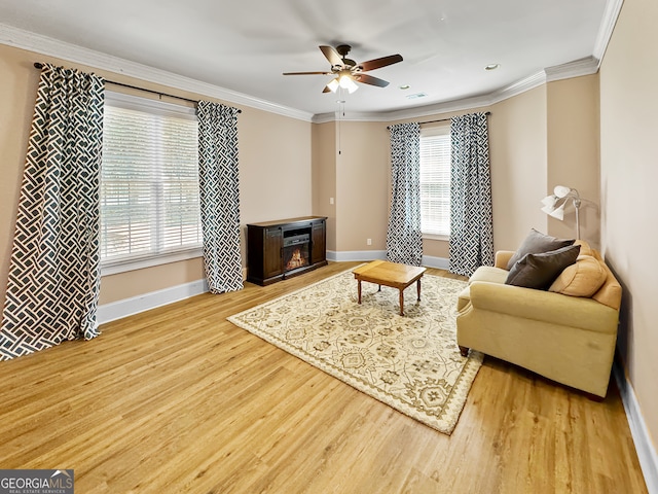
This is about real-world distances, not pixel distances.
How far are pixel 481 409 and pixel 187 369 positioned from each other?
2.25m

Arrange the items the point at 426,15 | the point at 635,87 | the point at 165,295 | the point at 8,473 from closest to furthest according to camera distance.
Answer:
the point at 8,473, the point at 635,87, the point at 426,15, the point at 165,295

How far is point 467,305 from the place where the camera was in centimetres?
264

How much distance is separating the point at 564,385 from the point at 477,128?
394 centimetres

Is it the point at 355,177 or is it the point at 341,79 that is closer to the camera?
the point at 341,79

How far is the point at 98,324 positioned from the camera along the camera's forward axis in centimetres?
327

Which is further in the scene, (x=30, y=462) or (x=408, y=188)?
(x=408, y=188)

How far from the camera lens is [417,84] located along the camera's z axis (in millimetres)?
4211

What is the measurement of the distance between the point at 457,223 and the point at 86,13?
521 cm

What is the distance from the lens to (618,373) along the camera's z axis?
228 centimetres

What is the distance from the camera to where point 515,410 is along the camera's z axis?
6.61 feet

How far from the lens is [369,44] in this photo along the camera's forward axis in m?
3.03

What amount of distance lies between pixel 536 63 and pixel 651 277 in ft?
10.0

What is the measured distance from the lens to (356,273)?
3771 mm

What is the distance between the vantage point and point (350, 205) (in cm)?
607

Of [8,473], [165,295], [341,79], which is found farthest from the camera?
[165,295]

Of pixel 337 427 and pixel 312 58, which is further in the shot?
pixel 312 58

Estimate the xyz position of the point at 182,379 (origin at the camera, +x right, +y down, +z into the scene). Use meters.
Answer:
(-1.16, 1.04, 2.40)

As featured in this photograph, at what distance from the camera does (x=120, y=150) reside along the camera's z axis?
344cm

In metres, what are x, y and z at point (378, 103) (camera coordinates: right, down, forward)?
(0.84, -2.42, 5.14)

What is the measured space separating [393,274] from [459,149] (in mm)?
2721

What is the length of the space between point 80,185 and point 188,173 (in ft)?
4.17

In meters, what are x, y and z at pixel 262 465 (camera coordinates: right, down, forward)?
(-0.35, 1.17, 1.63)
